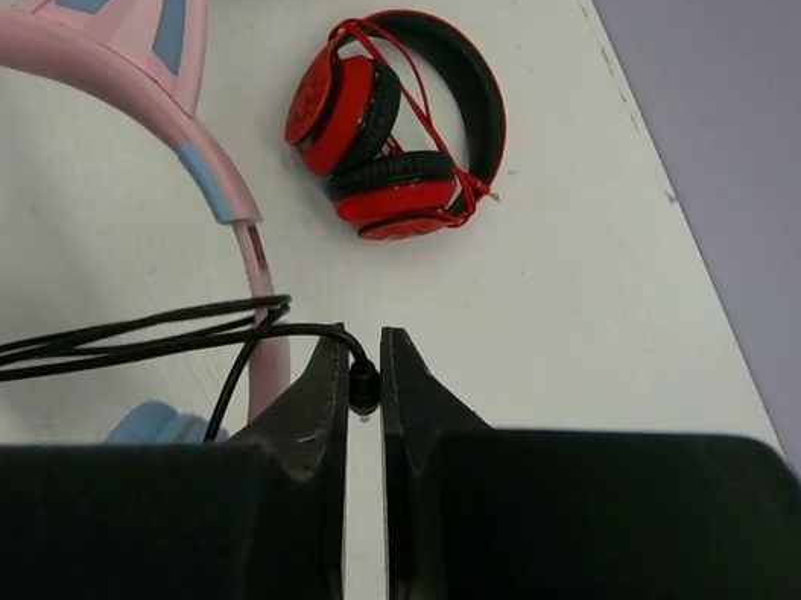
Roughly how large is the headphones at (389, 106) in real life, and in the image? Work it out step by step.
Actual size ≈ 16.3 cm
Edges: (335, 29), (468, 218)
Apparent size = √((468 − 335)² + (218 − 29)²) = 231 px
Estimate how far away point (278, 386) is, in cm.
17.0
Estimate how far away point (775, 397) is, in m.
0.61
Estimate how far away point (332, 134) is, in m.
0.38
